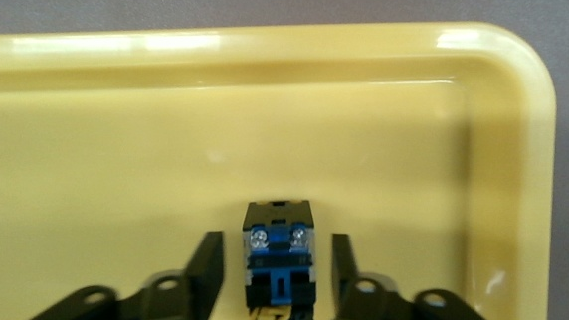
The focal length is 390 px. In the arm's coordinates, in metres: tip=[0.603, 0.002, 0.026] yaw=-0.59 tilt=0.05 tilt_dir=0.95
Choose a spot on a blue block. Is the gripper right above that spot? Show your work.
Blue block: at (277, 268)
Where the gripper would land: (279, 255)
Error right in the image: about -0.001 m
Error up in the image: about -0.003 m
Image right, in the arm's axes = (cos(yaw), sin(yaw)) = (cos(-0.59), sin(-0.59)) = (0.831, -0.556)
Image up, in the arm's axes = (-sin(yaw), cos(yaw)) = (0.556, 0.831)
Move = error right * image right + error up * image up = -0.001 * (0.831, -0.556) + (-0.003) * (0.556, 0.831) = (-0.002, -0.002) m
New position = tip + move = (0.603, 0.002) + (-0.002, -0.002) = (0.601, 0.000) m
Distance to move = sqrt((-0.002)^2 + (-0.002)^2) = 0.003 m
Lined up (within 0.02 m)? 0.003 < 0.02, so yes
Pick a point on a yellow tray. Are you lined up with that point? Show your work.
Yellow tray: at (103, 174)
Where the gripper would land: (279, 255)
Error right in the image: about -0.086 m
Error up in the image: about 0.030 m
Image right, in the arm's axes = (cos(yaw), sin(yaw)) = (cos(-0.59), sin(-0.59)) = (0.831, -0.556)
Image up, in the arm's axes = (-sin(yaw), cos(yaw)) = (0.556, 0.831)
Move = error right * image right + error up * image up = -0.086 * (0.831, -0.556) + 0.030 * (0.556, 0.831) = (-0.055, 0.073) m
New position = tip + move = (0.603, 0.002) + (-0.055, 0.073) = (0.548, 0.075) m
Distance to move = sqrt((-0.055)^2 + 0.073^2) = 0.091 m
Lined up (within 0.02 m)? 0.091 >= 0.02, so no
